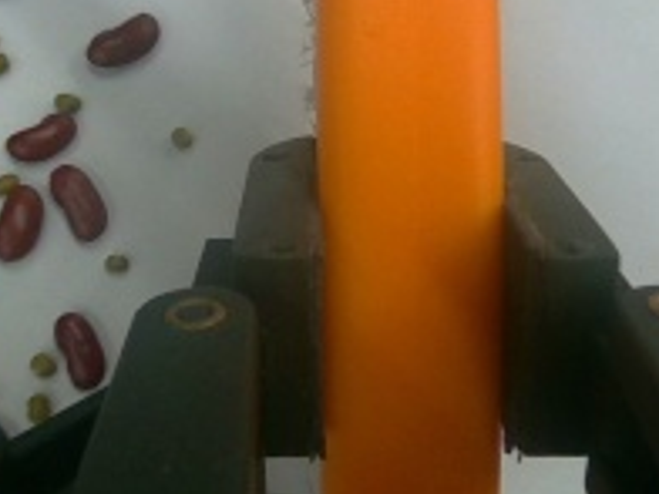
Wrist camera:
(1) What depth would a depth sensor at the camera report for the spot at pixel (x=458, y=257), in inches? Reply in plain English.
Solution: Estimated at 3.1 inches.
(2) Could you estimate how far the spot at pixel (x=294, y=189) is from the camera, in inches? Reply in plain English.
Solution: That's 3.5 inches.
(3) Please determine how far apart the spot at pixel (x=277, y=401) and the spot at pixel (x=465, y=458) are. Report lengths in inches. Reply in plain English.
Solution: The distance is about 0.9 inches.
